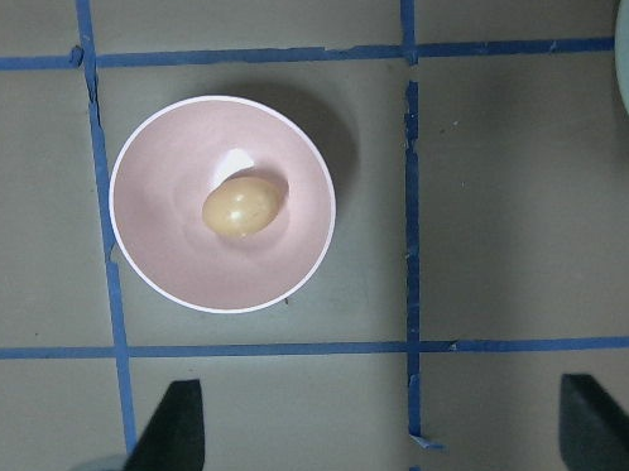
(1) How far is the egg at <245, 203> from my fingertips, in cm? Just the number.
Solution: 27.1
